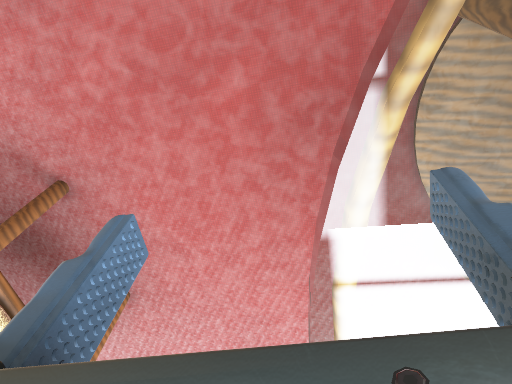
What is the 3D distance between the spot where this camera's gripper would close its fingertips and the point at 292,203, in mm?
1013

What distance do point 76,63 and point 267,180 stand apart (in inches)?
23.23

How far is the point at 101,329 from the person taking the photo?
0.407 ft

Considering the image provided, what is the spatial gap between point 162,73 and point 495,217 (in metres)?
1.020

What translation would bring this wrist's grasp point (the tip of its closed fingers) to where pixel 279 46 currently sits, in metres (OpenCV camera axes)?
(0.049, -0.365, 0.824)

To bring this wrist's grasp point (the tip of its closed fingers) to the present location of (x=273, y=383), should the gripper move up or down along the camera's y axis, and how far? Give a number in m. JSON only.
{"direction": "down", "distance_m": 0.019}

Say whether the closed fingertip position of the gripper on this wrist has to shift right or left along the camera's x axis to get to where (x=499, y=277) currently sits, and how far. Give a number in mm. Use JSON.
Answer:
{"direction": "right", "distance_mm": 48}

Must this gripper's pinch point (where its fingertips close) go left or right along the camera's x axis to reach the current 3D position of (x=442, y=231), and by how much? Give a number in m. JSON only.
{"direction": "right", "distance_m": 0.054}

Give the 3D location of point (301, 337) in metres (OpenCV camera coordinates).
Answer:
(0.158, 0.506, 1.385)

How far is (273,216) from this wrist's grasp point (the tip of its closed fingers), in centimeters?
103.5

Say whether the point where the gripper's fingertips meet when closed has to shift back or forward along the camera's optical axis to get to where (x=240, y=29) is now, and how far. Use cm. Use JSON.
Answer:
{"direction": "forward", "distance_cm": 81.4}

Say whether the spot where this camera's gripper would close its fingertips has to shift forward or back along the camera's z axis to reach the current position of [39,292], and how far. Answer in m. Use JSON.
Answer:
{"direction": "back", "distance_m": 0.035}

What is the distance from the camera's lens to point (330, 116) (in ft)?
3.416

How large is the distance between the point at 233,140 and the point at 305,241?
1.250 ft

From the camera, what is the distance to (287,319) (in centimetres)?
135.4

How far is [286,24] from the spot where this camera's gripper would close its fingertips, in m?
0.902

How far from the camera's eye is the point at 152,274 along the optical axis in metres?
1.315

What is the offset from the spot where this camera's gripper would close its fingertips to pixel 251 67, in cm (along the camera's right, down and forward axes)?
(-2.0, -32.2, 85.0)

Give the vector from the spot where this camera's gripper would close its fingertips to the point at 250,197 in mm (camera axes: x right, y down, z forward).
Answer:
(-24, 7, 1010)

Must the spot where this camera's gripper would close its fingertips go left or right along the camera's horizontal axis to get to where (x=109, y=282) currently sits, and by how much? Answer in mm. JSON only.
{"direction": "left", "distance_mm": 57}
